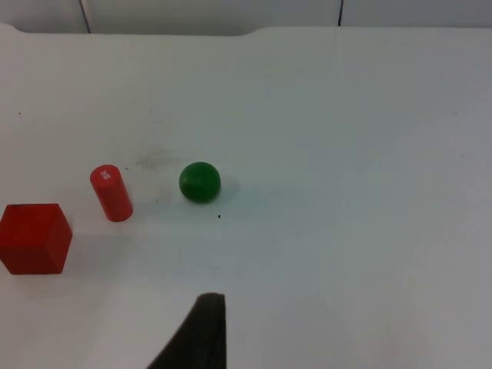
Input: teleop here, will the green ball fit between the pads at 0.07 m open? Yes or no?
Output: yes
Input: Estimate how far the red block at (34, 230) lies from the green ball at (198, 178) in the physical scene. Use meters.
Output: 0.160
